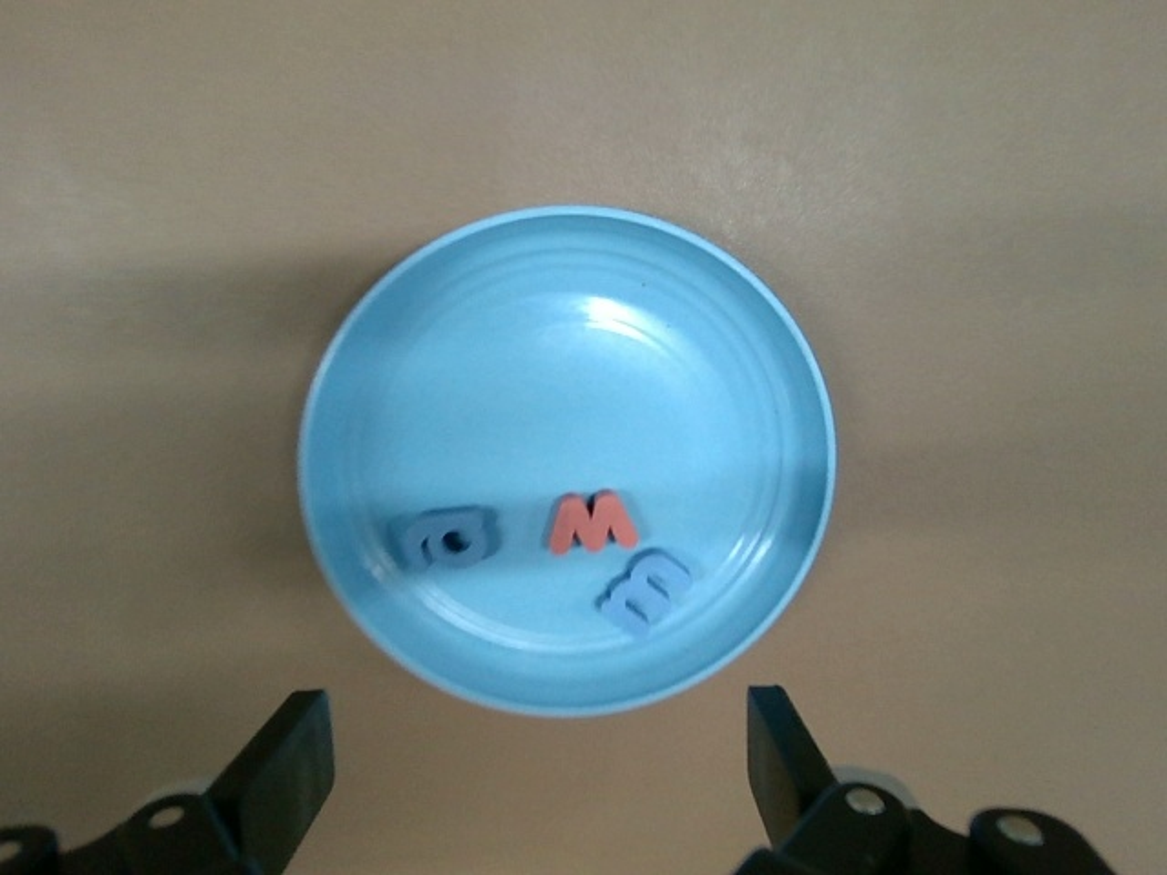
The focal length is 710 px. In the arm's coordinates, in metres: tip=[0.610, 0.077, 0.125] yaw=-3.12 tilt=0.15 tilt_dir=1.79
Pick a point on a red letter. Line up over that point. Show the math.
Red letter: pixel (591, 524)
Going straight down, the gripper lands at: (548, 510)
Gap right in the picture ~ 0.017 m
Gap up in the picture ~ -0.004 m
Picture right, in the arm's axes = (cos(yaw), sin(yaw)) = (cos(-3.12), sin(-3.12)) = (-1.000, -0.022)
Picture up, in the arm's axes = (-sin(yaw), cos(yaw)) = (0.022, -1.000)
Move = gap right * picture right + gap up * picture up = 0.017 * (-1.000, -0.022) + (-0.004) * (0.022, -1.000) = (-0.017, 0.004) m
New position = tip + move = (0.610, 0.077) + (-0.017, 0.004) = (0.593, 0.081) m
Length of the move = sqrt((-0.017)**2 + 0.004**2) = 0.017 m
Lined up before the move (within 0.02 m)? 0.017 < 0.02, so yes
